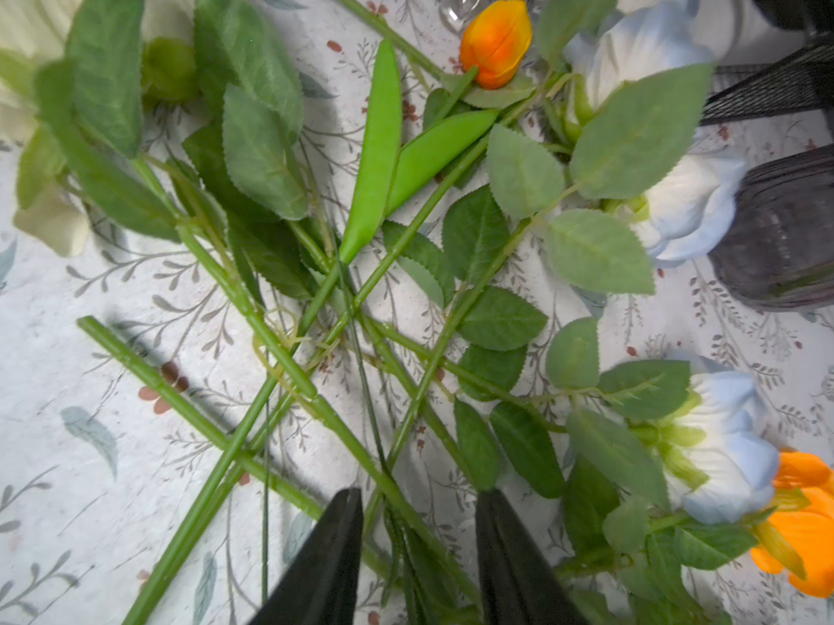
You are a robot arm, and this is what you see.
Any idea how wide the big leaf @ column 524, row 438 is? 0.9 in
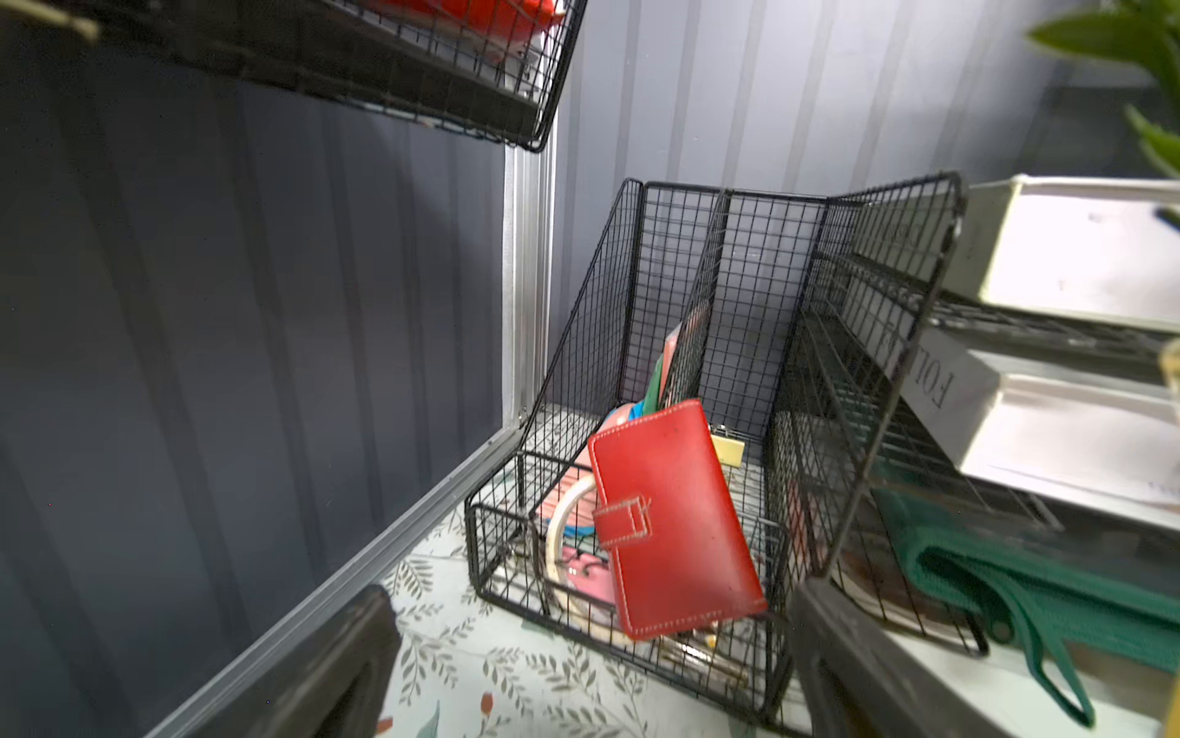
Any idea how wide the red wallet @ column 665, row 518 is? 2.9 in
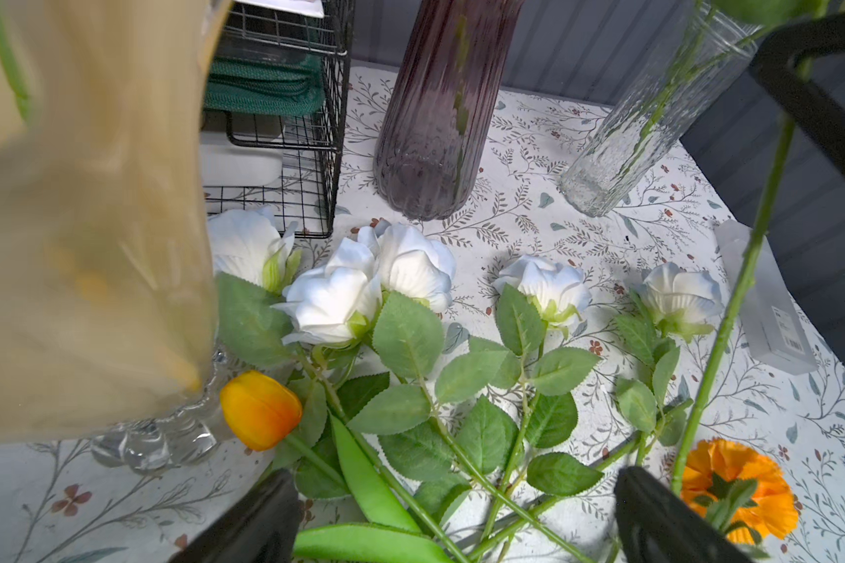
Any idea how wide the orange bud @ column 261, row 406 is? 1.7 in
